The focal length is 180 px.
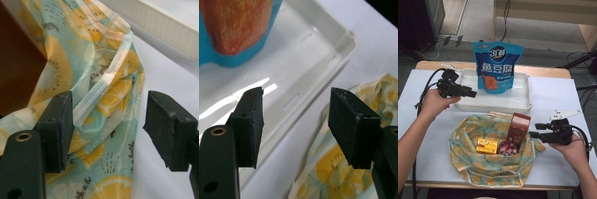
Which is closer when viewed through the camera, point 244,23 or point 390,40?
point 244,23

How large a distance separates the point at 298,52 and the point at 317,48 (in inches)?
1.65

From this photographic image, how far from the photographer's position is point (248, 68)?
0.224 meters

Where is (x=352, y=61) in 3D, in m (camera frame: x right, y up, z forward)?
(0.096, 0.068, 0.335)

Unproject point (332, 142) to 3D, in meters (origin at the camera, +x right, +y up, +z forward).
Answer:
(0.033, -0.044, 0.187)

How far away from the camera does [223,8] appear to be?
0.137 metres

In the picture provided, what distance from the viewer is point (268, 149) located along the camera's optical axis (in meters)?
0.192

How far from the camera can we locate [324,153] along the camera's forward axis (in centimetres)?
18.1

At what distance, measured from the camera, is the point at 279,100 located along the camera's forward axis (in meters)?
0.224

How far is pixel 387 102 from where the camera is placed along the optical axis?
10.49 inches

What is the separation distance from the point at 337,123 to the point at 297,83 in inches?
6.21

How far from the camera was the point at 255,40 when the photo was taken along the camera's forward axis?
0.653 ft

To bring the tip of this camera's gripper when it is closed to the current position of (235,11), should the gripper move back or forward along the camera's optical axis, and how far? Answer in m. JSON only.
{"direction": "forward", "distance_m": 0.033}

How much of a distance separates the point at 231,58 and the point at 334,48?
19.0 centimetres

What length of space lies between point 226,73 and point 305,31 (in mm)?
165

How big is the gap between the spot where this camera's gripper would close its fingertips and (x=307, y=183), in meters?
0.097

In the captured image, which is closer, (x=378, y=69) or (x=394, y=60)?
(x=378, y=69)

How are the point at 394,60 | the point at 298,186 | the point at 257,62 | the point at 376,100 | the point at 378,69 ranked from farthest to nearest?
the point at 394,60 → the point at 378,69 → the point at 376,100 → the point at 257,62 → the point at 298,186

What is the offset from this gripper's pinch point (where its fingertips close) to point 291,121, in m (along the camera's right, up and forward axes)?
(-0.006, -0.025, 0.107)

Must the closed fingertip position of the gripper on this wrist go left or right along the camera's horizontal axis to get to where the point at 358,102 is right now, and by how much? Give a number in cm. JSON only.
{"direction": "right", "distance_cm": 3.1}

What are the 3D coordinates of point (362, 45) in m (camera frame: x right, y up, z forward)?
(0.126, 0.106, 0.373)

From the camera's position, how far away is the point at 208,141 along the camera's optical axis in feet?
0.207

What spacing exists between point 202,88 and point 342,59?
0.668 feet

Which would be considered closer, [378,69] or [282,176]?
[282,176]

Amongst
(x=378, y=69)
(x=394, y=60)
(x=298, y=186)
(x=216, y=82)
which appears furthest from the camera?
(x=394, y=60)

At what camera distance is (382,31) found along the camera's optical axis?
438 millimetres

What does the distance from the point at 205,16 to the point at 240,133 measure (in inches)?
4.62
